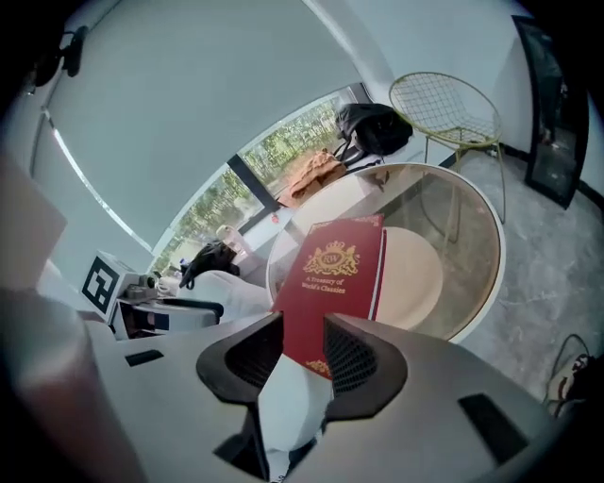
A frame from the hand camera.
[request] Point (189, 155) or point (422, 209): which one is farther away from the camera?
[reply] point (189, 155)
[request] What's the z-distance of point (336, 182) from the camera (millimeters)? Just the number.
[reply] 558
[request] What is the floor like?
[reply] Grey, with a marble-like pattern.
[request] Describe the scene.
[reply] A gripper's two black-tipped jaws are at a dark red book with gold lettering, near a round glass-topped table. Behind it are a gold wire chair, a window with a pale blind lowered most of the way, and some bags or cloth items by the window. A dark-framed panel leans against the wall on the right.
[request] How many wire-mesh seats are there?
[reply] Just one.
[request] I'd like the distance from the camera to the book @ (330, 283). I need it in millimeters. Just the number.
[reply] 222
